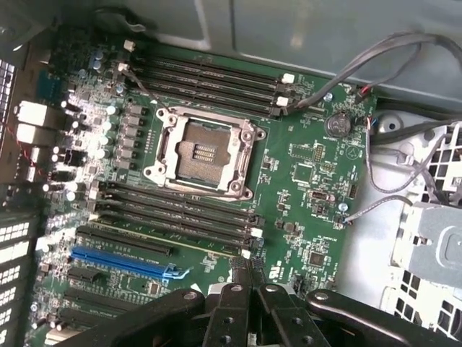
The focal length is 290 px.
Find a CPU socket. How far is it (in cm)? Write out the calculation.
Position in the image: (204, 148)
Endpoints: (158, 144), (248, 162)
Size in pixels = √((248 - 158)² + (162 - 144)²) = 92 px
Actual size ≈ 8.4 cm
Depth = focal length · actual size / size in pixels = 290 · 8.4 / 92 = 26.5 cm
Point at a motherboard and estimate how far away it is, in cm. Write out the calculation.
Position in the image: (180, 159)
Endpoints: (43, 185), (343, 242)
Size in pixels = √((343 - 43)² + (242 - 185)²) = 305 px
Actual size ≈ 28.2 cm
Depth = focal length · actual size / size in pixels = 290 · 28.2 / 305 = 26.8 cm
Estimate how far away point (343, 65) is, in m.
0.231
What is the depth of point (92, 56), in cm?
26.9
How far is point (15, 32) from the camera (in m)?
0.211
